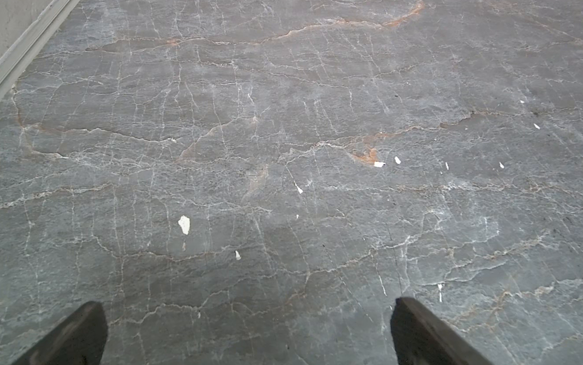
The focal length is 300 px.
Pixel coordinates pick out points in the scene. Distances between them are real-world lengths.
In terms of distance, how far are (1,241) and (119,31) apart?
0.573 feet

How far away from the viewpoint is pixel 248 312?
147mm

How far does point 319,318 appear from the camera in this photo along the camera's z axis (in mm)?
152

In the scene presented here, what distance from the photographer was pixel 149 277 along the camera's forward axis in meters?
0.14

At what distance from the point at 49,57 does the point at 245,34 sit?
159 mm

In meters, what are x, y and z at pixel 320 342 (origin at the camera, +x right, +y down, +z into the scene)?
(0.012, 0.069, 0.147)

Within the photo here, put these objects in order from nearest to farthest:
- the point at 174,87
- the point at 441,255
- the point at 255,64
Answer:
the point at 441,255 < the point at 174,87 < the point at 255,64

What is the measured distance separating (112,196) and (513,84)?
1.047 ft

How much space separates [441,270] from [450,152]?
83 mm

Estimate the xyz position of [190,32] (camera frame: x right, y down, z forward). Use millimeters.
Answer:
(-89, -123, 240)

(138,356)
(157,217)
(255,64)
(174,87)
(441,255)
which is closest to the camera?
(138,356)

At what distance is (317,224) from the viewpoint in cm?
17.6

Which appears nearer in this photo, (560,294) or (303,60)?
(560,294)

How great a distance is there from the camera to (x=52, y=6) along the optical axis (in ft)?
0.97

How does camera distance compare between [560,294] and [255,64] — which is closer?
[560,294]

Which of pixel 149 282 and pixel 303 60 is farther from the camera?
pixel 303 60

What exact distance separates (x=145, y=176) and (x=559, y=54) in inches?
14.89

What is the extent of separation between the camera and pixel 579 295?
185 millimetres

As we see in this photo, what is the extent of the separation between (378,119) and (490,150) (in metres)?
0.08

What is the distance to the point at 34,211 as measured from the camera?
0.15 metres

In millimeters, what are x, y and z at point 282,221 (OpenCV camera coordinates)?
(-6, 20, 173)

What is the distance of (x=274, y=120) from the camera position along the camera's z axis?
208 mm

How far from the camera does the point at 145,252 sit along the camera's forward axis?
149 mm
